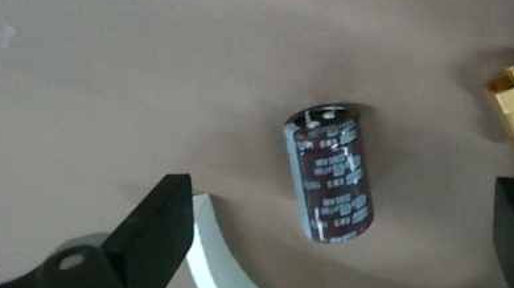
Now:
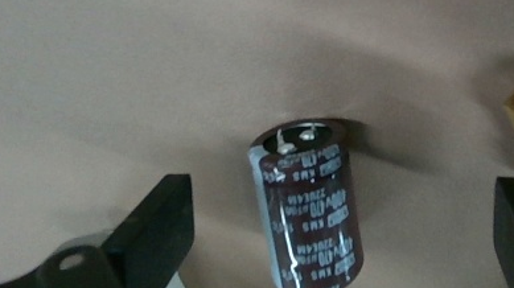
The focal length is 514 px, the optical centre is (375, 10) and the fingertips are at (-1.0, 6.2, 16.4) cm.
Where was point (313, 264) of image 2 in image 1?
[336, 214]
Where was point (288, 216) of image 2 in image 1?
[316, 175]
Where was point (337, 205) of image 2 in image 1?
[354, 167]
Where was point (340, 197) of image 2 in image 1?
[356, 161]
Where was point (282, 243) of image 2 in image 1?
[310, 198]
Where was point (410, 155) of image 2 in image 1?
[409, 129]
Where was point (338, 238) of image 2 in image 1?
[355, 194]
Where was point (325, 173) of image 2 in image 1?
[344, 142]
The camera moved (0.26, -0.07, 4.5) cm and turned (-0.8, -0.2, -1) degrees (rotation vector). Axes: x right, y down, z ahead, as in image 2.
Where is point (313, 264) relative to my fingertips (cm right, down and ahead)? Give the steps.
Match in image 1: (336, 214)
Lens distortion: small
Without the rotation = (336, 214) rotated by (0.8, 0.2, 1) degrees = (335, 205)
Parallax in y = 205 - 264 = -59 px
Pixels from centre = 205 - 10 = 195 px
Depth = (focal length * move down - pixels from centre * move ahead) / parallax = (514 * (-0.07) - 195 * 4.5) / (-59) = (-35.98 - 877.5) / (-59) = -913.48 / (-59) = 15.5 cm
Right of the camera = (x - centre x) * depth / focal length = (313 - 375) * 15.5 / 514 = -1.9 cm
Down from the camera = (y - centre y) * depth / focal length = (264 - 10) * 15.5 / 514 = 7.7 cm
Offset = (right, down, depth) - fingertips = (-1.9, 7.7, 15.5) - (-1.0, 6.2, 16.4) = (-0.9, 1.5, -0.9) cm
Would the fingertips close on that exact spot? maybe
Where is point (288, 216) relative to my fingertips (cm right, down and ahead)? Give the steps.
Match in image 1: (316, 175)
Lens distortion: small
Without the rotation = (316, 175) rotated by (0.8, 0.2, 1) degrees = (315, 166)
Parallax in y = 166 - 216 = -50 px
Pixels from centre = 166 - 10 = 156 px
Depth = (focal length * move down - pixels from centre * move ahead) / parallax = (514 * (-0.07) - 156 * 4.5) / (-50) = (-35.98 - 702) / (-50) = -737.98 / (-50) = 14.8 cm
Right of the camera = (x - centre x) * depth / focal length = (288 - 375) * 14.8 / 514 = -2.5 cm
Down from the camera = (y - centre y) * depth / focal length = (216 - 10) * 14.8 / 514 = 5.9 cm
Offset = (right, down, depth) - fingertips = (-2.5, 5.9, 14.8) - (-1.0, 6.2, 16.4) = (-1.5, -0.3, -1.6) cm
Would the fingertips close on that exact spot? yes
